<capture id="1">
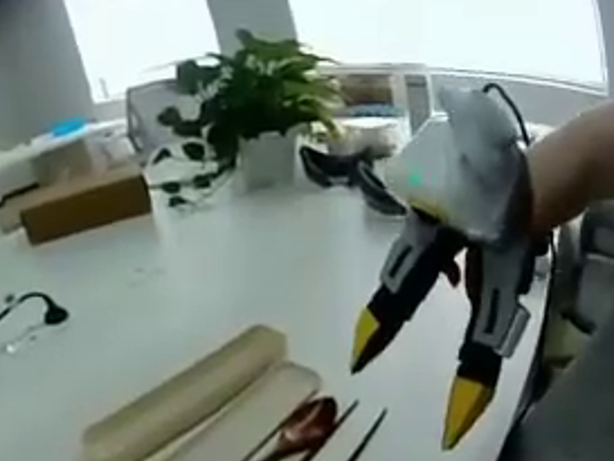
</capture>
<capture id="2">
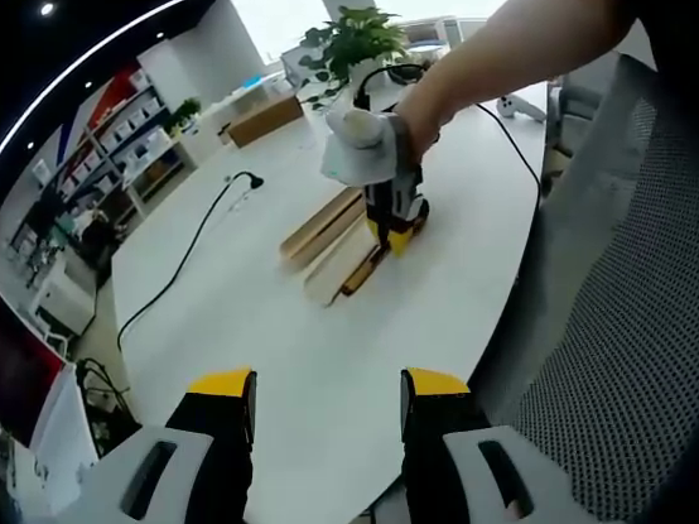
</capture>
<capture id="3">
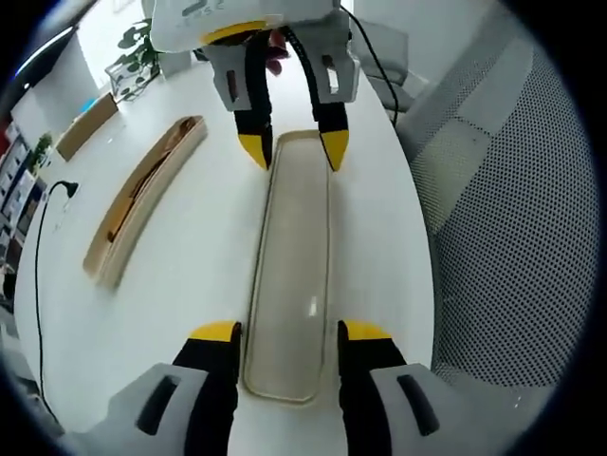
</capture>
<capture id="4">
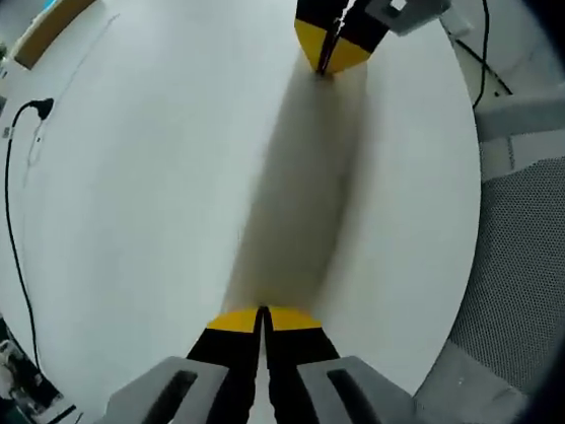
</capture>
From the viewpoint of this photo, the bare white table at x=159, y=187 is 14.9cm away.
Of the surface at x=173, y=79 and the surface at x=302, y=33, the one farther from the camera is the surface at x=173, y=79.
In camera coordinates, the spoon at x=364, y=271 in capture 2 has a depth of 35.6cm.
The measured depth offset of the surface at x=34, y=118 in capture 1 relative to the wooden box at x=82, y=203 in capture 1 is 355.6cm.
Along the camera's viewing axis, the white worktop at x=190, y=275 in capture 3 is 13.9cm out.
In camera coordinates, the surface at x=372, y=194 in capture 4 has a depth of 15.6cm.
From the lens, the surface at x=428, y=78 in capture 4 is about 16.8cm away.
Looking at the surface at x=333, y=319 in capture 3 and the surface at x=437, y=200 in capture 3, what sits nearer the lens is the surface at x=333, y=319 in capture 3.
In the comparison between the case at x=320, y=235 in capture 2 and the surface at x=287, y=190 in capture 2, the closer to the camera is the case at x=320, y=235 in capture 2.
